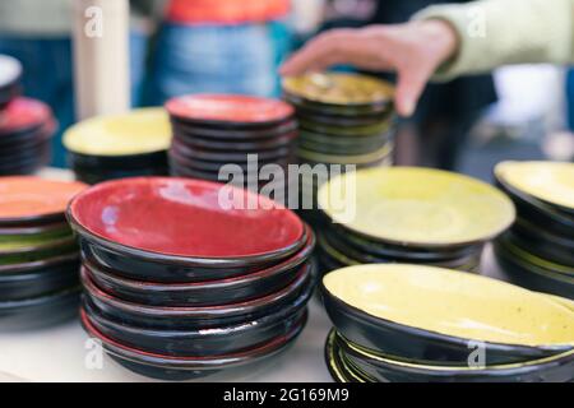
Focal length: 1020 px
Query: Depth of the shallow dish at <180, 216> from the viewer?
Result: ~63.5cm
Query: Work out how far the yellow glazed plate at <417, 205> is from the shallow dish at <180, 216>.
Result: ~16.7cm
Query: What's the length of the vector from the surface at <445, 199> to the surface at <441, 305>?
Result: ~13.5cm
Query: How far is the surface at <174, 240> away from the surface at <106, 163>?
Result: ~12.4cm
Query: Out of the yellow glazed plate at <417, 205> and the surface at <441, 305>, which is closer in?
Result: the surface at <441, 305>
